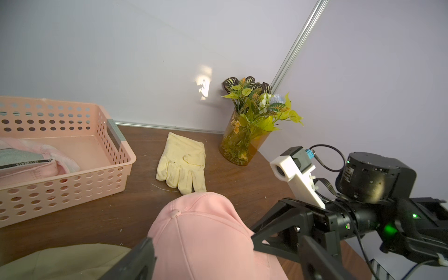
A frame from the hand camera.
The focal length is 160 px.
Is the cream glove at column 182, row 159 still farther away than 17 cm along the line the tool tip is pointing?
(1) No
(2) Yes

2

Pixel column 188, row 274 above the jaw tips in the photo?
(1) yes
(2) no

2

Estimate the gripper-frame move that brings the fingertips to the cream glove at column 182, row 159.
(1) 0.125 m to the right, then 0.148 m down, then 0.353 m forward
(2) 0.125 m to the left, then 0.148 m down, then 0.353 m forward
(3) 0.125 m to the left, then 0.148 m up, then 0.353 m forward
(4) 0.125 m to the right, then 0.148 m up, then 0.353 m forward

2

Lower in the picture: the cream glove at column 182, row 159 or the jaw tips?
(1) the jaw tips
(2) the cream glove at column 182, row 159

1

